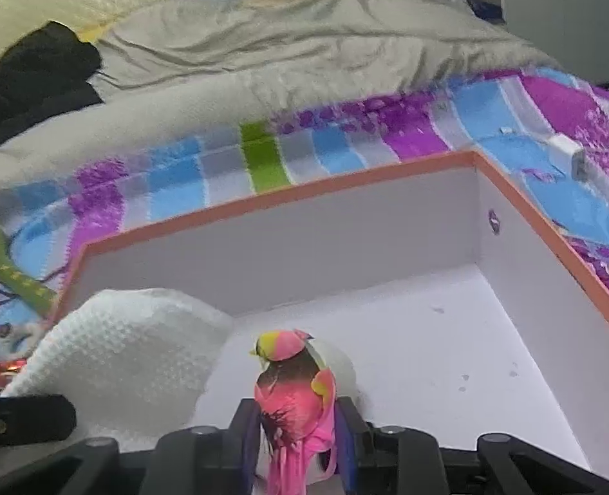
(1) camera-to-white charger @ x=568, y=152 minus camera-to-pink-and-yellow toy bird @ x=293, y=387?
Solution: about 36.2 cm
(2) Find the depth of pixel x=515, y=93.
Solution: about 63.2 cm
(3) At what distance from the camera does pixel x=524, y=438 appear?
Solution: about 27.8 cm
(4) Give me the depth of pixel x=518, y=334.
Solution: about 35.0 cm
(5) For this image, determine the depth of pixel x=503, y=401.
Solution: about 30.5 cm
